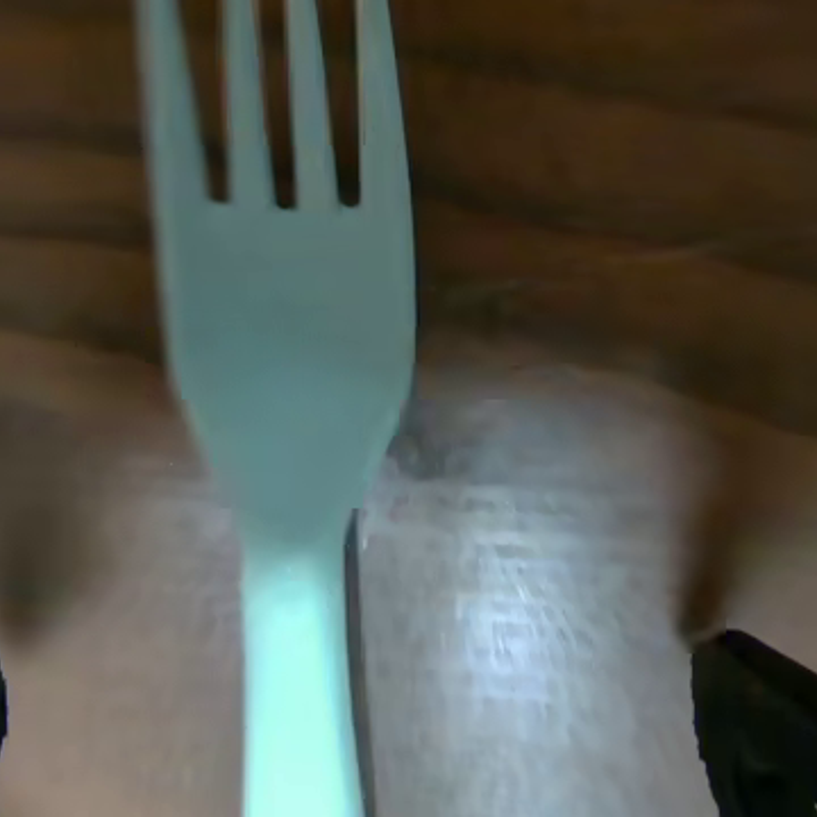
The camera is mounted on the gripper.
The end-effector-frame vertical offset from the gripper line to the white plastic fork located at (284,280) comes out to 51 millimetres up.
To be in line with the white plastic fork, the fingertips should slide 8 millimetres to the left.
